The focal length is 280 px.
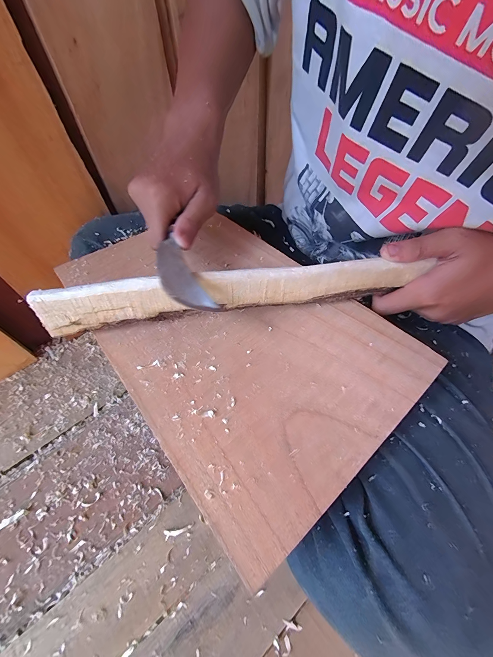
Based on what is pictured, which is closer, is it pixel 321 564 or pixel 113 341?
pixel 321 564

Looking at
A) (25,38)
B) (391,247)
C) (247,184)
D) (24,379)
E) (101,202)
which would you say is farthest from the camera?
(247,184)

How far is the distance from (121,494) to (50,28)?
529 mm

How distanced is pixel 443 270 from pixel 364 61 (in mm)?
162

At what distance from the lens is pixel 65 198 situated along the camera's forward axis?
1.198ft

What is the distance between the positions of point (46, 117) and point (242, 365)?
1.159ft

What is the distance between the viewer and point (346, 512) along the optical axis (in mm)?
176

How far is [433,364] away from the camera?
216 mm

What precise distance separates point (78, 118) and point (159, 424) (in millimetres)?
368

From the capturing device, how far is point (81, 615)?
0.30 m

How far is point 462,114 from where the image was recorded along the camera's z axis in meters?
0.17

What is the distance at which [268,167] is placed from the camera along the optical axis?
1.855ft

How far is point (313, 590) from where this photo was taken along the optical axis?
0.577 ft

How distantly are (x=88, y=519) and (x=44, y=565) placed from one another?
0.06 meters

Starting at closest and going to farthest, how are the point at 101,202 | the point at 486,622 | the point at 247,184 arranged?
the point at 486,622
the point at 101,202
the point at 247,184

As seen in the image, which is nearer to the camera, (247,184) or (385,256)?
(385,256)

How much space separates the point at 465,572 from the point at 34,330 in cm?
57.8

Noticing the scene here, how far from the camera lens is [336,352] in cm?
22.6

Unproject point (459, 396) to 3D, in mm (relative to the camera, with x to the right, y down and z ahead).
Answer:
(181, 58, 234)

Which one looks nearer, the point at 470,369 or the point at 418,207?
the point at 418,207

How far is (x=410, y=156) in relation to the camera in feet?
0.70

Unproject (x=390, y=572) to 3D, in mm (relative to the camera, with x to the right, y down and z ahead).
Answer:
(78, 132, 149)

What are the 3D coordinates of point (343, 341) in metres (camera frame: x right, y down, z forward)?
(0.082, 0.011, 0.231)
